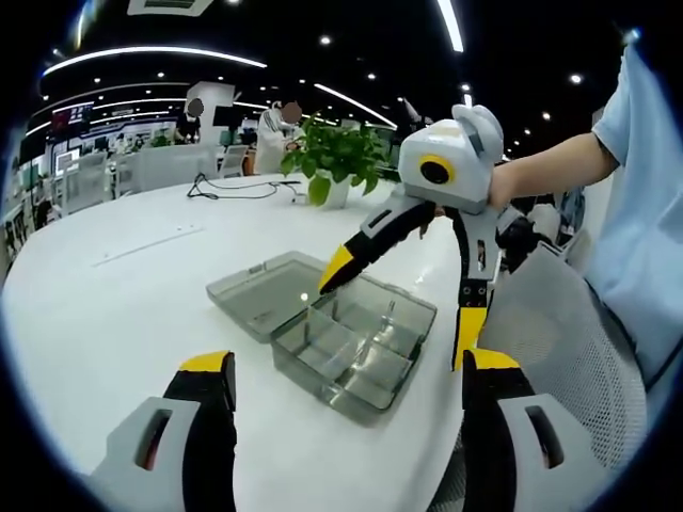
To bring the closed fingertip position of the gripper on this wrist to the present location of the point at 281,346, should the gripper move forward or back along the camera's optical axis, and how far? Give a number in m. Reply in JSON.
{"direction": "forward", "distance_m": 0.052}

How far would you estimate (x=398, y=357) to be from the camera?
23.2 cm

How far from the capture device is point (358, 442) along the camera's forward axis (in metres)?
0.137

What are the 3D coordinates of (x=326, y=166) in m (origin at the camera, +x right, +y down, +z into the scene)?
(-0.064, -0.263, 0.640)

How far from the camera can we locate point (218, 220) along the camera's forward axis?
1.616 ft

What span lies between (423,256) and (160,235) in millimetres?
610

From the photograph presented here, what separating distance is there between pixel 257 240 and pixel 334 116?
5.234 meters

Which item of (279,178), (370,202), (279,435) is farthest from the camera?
(279,178)

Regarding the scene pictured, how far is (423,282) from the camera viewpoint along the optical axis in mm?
400

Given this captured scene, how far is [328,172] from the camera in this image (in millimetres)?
651

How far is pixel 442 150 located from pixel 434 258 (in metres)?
0.420

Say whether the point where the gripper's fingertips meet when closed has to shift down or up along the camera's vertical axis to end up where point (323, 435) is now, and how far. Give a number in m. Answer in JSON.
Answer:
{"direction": "down", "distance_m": 0.089}

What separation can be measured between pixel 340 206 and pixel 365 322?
0.544 meters

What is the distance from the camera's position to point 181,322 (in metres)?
0.204

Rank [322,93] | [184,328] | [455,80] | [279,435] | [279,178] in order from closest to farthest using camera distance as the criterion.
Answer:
[279,435] < [184,328] < [279,178] < [455,80] < [322,93]

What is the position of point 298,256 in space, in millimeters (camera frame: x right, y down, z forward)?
(-76, 3, 346)

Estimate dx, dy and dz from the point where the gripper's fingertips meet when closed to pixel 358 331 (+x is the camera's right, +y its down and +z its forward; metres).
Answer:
(0.009, 0.034, 0.146)

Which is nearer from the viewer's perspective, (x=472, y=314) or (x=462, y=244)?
(x=472, y=314)

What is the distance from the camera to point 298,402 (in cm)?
16.4

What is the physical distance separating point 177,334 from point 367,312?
0.796 ft

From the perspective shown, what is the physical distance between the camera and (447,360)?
0.235 metres

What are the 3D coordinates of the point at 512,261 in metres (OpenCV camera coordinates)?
(2.046, 0.090, 2.241)

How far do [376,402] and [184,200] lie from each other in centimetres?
79.3

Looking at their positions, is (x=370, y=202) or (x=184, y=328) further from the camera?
(x=370, y=202)

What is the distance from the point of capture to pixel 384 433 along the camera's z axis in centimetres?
14.6

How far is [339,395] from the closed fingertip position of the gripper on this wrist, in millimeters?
54

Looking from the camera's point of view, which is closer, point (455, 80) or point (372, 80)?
point (455, 80)
